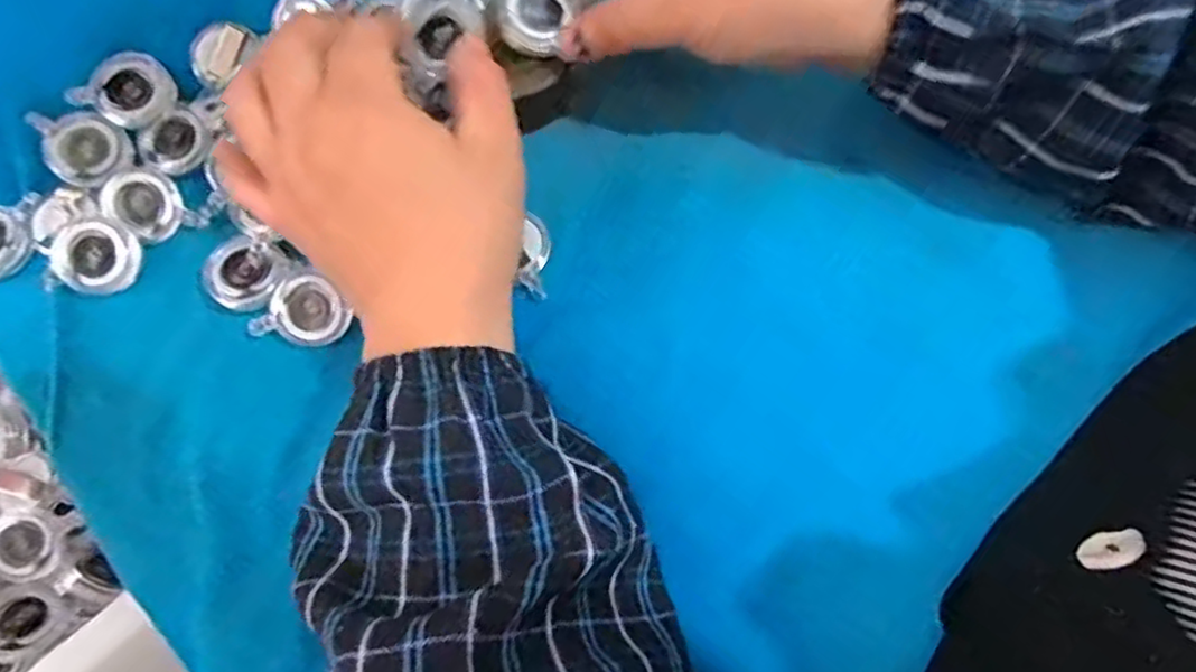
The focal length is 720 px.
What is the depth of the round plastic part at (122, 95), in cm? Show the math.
Opposite edges: (66, 97), (178, 93)
Physical span ~ 4.8 cm
Span in pixels = sqrt((178 - 66)**2 + (97 - 93)**2) = 112 px
Depth = focal length * physical span / span in pixels = 720 * 4.8 / 112 = 30.9 cm
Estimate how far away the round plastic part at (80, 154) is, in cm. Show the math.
Opposite edges: (40, 149), (133, 149)
Physical span ~ 3.9 cm
Span in pixels = 133 - 40 = 93 px
Depth = focal length * physical span / span in pixels = 720 * 3.9 / 93 = 30.2 cm
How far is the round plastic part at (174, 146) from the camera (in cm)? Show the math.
Opposite edges: (143, 162), (202, 120)
Physical span ~ 3.1 cm
Span in pixels = sqrt((202 - 143)**2 + (162 - 120)**2) = 72 px
Depth = focal length * physical span / span in pixels = 720 * 3.1 / 72 = 31.0 cm
